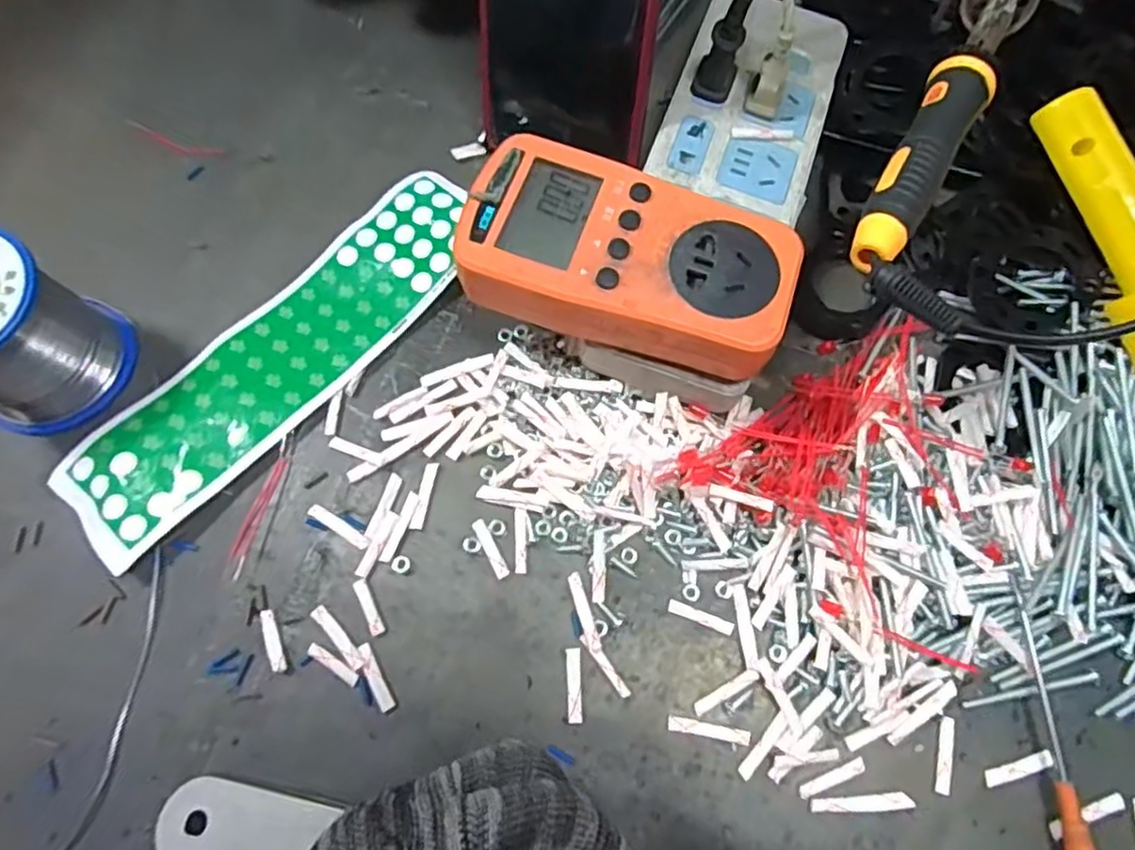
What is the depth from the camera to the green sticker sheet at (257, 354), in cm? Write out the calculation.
Edges: (79, 523), (465, 200)
Physical size parallel to the image plane ≈ 23.2 cm
Size in the image = sqrt((465 - 79)^2 + (523 - 200)^2) = 503 px
Focal length ≈ 680 px
Distance = focal length * physical size / size in the image = 680 * 23.2 / 503 = 31.4 cm
